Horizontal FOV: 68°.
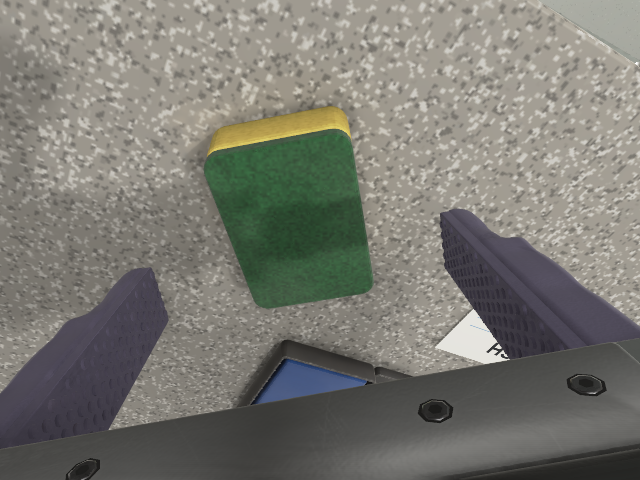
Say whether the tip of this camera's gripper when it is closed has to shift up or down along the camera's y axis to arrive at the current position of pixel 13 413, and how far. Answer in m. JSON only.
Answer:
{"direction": "down", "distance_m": 0.027}

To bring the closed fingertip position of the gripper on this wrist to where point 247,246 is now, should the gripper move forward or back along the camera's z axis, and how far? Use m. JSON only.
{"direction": "forward", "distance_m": 0.045}

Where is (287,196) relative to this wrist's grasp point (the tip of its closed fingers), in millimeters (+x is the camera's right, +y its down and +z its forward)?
(-7, -30, 27)

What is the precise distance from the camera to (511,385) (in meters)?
0.07

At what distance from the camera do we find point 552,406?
0.06 metres

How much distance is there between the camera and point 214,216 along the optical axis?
25.6cm

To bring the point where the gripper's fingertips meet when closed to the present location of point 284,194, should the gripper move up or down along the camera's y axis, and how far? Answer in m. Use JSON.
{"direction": "up", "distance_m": 0.031}

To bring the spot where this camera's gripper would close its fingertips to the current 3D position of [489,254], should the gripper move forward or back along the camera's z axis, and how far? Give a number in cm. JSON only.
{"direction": "back", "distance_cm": 4.9}

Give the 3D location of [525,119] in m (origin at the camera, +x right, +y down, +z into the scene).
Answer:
(0.098, -0.058, 0.229)

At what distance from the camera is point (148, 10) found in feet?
0.63

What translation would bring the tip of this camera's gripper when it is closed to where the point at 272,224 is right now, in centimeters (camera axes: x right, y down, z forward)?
(-1.4, -1.8, 3.7)

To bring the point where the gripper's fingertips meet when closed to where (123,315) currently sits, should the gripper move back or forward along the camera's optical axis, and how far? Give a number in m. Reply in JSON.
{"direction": "back", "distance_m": 0.032}

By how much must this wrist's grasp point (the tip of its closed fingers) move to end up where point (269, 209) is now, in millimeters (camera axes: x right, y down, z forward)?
(-15, -25, 31)

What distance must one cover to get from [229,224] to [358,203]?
60mm

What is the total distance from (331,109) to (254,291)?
100 millimetres

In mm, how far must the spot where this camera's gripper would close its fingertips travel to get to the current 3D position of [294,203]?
41

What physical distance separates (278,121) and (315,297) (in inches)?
3.69

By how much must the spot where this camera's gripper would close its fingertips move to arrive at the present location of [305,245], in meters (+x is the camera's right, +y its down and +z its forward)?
(0.001, -0.008, 0.046)

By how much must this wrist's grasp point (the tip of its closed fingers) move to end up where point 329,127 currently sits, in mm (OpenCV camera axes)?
(12, -59, 17)

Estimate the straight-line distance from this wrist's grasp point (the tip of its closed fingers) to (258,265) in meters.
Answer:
0.06
